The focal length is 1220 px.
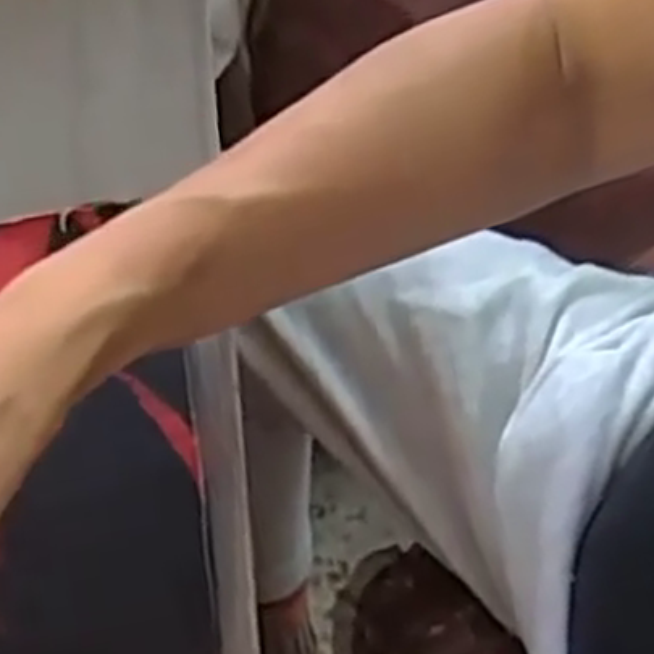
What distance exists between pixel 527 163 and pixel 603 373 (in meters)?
0.153

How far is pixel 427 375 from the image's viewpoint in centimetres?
55.0

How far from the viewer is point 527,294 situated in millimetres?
551

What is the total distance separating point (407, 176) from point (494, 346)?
0.638ft

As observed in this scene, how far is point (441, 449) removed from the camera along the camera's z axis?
1.797 ft

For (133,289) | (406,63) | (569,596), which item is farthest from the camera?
(569,596)

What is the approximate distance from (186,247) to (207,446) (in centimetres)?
9.1

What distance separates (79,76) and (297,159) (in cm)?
15.6

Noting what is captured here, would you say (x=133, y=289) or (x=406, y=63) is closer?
(x=133, y=289)

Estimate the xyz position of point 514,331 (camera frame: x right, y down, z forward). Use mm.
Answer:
(83, 2, 546)

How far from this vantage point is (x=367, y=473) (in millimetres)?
581

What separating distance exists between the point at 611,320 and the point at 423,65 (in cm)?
21.8

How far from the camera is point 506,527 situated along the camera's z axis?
1.662 ft

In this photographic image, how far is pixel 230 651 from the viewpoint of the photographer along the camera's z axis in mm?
382

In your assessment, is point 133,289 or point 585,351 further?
point 585,351

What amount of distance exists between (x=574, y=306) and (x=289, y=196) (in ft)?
0.800

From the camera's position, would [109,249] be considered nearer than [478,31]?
Yes

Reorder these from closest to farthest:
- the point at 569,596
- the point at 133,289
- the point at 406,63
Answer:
1. the point at 133,289
2. the point at 406,63
3. the point at 569,596

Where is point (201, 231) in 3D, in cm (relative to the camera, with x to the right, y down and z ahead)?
(-3.4, -2.6, 33.0)

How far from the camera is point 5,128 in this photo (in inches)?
18.32

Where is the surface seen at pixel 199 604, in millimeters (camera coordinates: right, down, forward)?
(-40, 88, 385)

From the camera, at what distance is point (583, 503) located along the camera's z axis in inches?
19.21

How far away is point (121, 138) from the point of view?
0.471 metres
